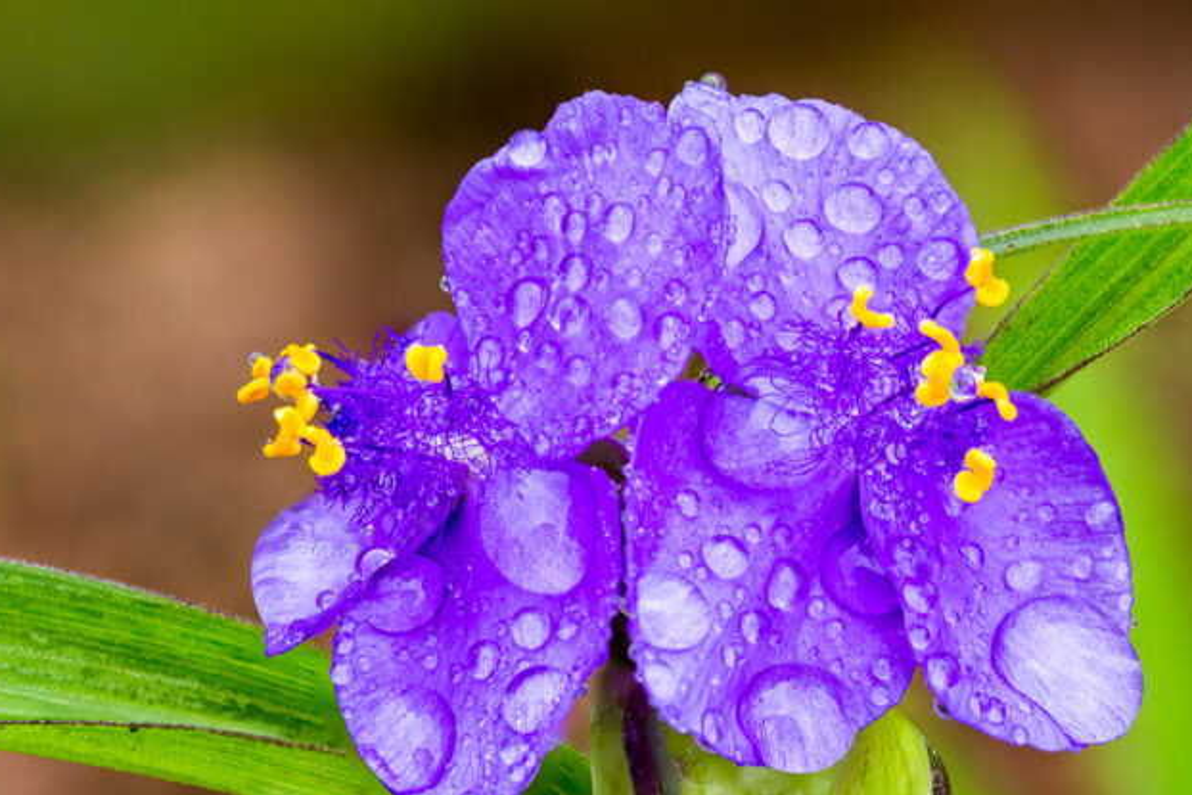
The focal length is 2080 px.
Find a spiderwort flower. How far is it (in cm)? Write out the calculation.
Position in the image: (493, 454)
Endpoints: (372, 765), (625, 98)
Size in the image = sqrt((625 - 372)**2 + (765 - 98)**2) = 713 px
Actual size ~ 3.7 cm
Distance from the camera = focal length * actual size / size in the image = 2080 * 3.7 / 713 = 10.8 cm
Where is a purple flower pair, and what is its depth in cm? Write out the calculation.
Position in the image: (719, 483)
Endpoints: (275, 453), (1095, 460)
Size in the image = sqrt((1095 - 275)**2 + (460 - 453)**2) = 820 px
Actual size ~ 4.2 cm
Distance from the camera = focal length * actual size / size in the image = 2080 * 4.2 / 820 = 10.7 cm
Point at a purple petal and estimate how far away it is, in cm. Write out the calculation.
Position in the image: (752, 590)
Endpoints: (671, 387), (825, 767)
Size in the image = sqrt((825 - 671)**2 + (767 - 387)**2) = 410 px
Actual size ~ 2.0 cm
Distance from the camera = focal length * actual size / size in the image = 2080 * 2.0 / 410 = 10.1 cm
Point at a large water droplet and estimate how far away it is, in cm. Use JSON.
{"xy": [1072, 667], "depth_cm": 10.5}
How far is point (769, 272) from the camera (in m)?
0.11
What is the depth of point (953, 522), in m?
0.11
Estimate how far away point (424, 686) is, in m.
0.11
